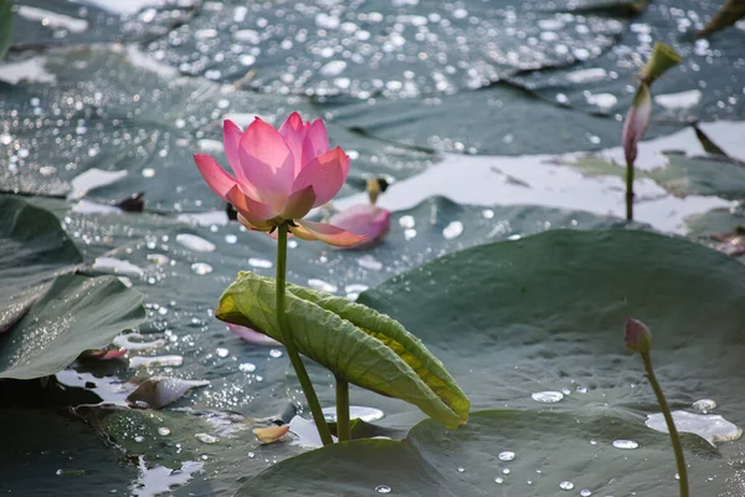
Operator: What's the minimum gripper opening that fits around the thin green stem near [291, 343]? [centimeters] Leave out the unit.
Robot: 1
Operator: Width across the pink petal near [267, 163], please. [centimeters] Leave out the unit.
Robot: 5
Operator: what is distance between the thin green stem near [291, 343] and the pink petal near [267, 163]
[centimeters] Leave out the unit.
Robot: 19
